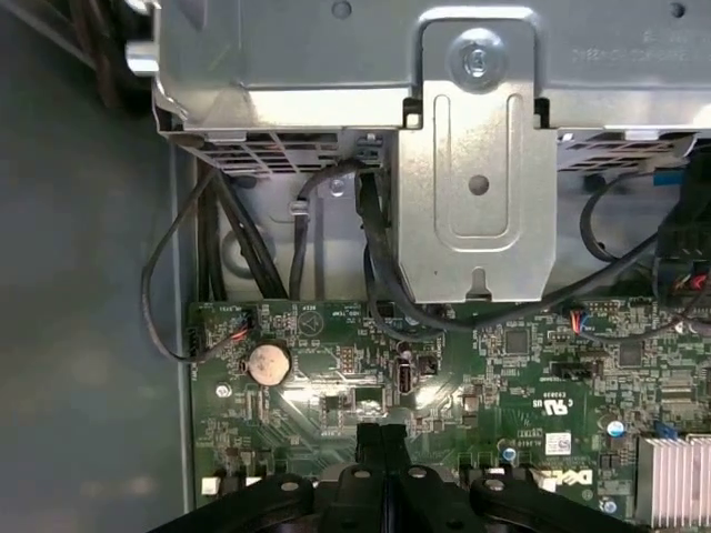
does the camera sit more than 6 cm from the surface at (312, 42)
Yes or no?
yes
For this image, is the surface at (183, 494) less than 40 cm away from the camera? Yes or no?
yes
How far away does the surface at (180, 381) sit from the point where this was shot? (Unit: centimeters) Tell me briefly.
The surface at (180, 381) sits 21.1 cm from the camera.
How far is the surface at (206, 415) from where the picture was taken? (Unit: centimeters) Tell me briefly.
The surface at (206, 415) appears at a camera distance of 21.9 cm.
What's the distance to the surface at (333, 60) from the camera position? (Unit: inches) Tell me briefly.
The distance from the camera to the surface at (333, 60) is 5.1 in.
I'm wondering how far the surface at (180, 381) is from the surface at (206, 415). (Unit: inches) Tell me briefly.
A string stretched from the surface at (206, 415) to the surface at (180, 381) would measure 0.9 in.
